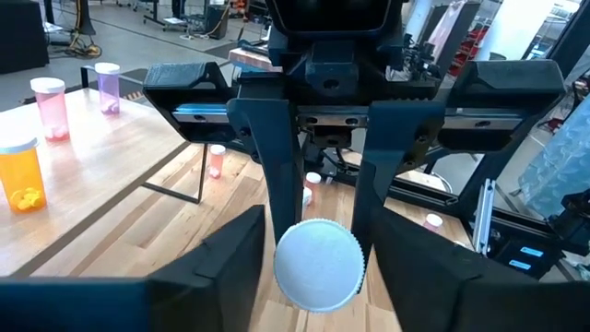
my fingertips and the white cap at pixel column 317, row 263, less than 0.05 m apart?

yes

